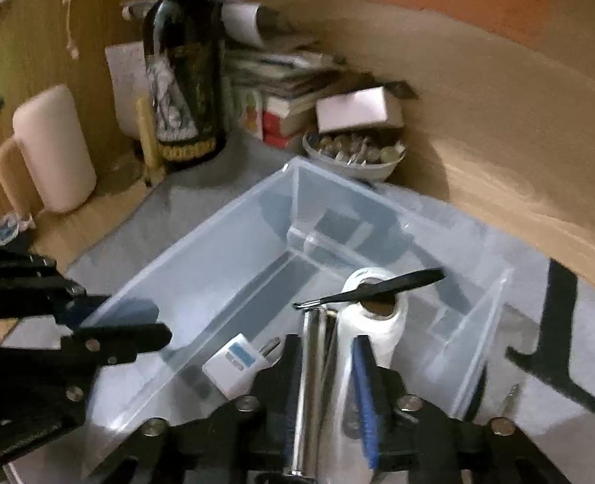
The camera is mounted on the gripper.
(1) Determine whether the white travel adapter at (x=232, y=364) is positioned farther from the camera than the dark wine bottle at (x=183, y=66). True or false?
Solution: False.
